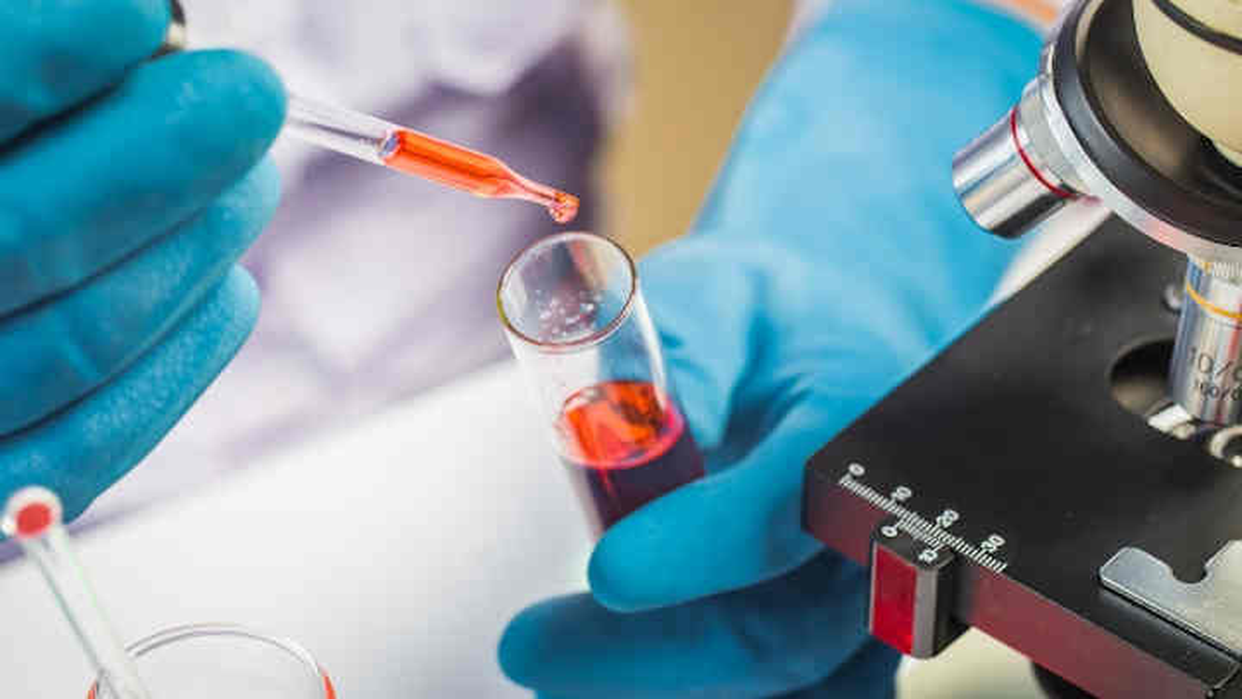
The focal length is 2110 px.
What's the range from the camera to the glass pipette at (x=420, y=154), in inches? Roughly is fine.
15

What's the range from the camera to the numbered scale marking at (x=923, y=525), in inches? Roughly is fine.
14

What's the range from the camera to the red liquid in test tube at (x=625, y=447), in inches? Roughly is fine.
16

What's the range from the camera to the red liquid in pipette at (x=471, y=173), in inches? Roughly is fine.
15

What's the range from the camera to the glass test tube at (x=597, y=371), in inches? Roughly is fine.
16

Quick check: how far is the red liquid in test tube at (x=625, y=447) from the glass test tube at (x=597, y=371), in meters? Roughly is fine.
0.02

